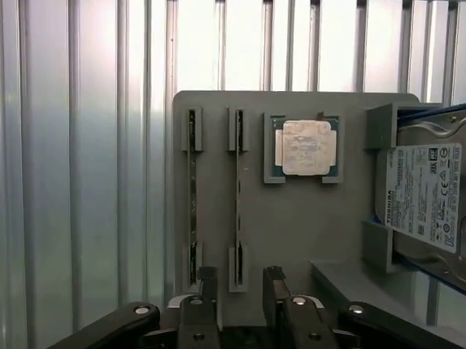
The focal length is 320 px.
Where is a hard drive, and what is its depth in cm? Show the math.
Location: (430, 179)
Opposite edges: (430, 112), (430, 274)
Apparent size = 274 − 112 = 162 px
Real size ≈ 10.3 cm
Distance from the camera = focal length × real size ÷ apparent size = 320 × 10.3 ÷ 162 = 20.3 cm
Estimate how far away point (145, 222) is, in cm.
27.3
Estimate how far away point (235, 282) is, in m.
0.252
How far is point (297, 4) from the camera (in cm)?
26.5
